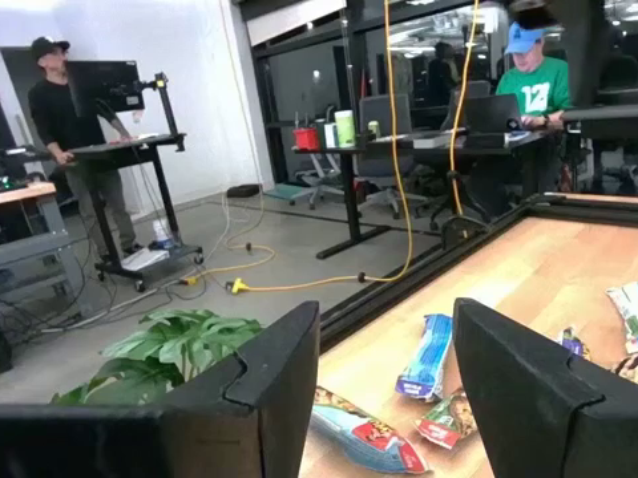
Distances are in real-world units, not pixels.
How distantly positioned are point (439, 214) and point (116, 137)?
2.600 meters

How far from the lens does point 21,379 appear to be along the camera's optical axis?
2.217m

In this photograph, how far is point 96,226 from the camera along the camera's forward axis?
325.3cm

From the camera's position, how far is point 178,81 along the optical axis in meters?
4.877

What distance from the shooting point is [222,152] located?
5267mm

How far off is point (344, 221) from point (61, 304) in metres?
2.356

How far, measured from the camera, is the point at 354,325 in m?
0.475

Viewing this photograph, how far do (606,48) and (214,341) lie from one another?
0.325m

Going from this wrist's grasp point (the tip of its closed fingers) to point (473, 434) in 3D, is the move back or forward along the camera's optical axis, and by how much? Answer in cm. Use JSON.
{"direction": "forward", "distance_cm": 19.4}

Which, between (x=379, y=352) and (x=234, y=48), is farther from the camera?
(x=234, y=48)

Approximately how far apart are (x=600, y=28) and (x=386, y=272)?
261.7 centimetres

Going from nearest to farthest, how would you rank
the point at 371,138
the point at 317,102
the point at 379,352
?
the point at 379,352
the point at 371,138
the point at 317,102

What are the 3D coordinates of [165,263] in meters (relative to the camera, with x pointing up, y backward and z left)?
(-0.194, -3.446, 1.197)

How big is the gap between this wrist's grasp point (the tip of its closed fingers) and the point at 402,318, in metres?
0.390

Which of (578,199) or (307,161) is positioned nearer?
(578,199)

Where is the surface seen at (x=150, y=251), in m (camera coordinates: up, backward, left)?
(-0.102, -3.534, 1.342)

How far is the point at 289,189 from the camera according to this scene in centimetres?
536.6

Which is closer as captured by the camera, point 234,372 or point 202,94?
point 234,372

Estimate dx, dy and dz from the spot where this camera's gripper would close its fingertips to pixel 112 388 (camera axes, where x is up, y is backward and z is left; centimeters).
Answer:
(-7.9, -18.2, 15.4)

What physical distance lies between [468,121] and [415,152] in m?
0.386

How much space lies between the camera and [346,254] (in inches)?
128.68

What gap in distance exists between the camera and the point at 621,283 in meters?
0.484

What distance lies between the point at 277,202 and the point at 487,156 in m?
3.659

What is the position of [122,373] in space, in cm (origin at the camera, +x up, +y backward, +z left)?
(-9.3, -30.2, 13.4)

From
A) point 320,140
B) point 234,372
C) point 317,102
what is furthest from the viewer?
point 317,102

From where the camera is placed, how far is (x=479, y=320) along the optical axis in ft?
0.290

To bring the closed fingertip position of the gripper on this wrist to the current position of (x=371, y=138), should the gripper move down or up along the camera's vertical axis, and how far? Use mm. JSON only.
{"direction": "up", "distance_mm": 636}
